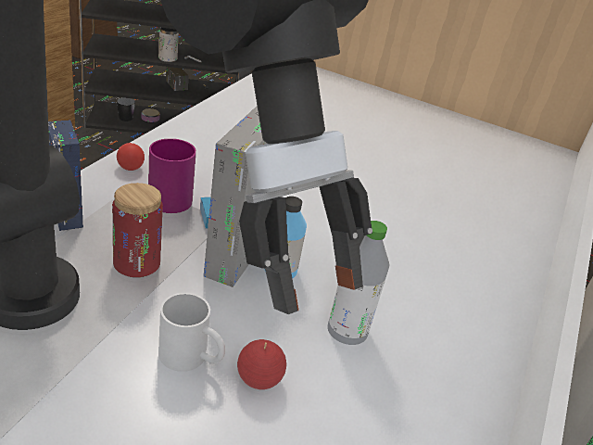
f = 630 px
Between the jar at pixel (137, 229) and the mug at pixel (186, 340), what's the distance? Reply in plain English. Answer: About 21.2 centimeters apart.
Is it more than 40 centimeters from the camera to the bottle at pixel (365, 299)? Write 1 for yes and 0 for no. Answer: 1
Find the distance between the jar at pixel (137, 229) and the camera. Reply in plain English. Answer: The depth is 96.7 centimeters.
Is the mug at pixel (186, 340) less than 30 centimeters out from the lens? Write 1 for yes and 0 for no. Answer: 0
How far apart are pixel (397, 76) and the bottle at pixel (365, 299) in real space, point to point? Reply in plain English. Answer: Just about 107.6 centimeters.
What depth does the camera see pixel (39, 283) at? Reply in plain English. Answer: Somewhere near 89.7 centimeters.
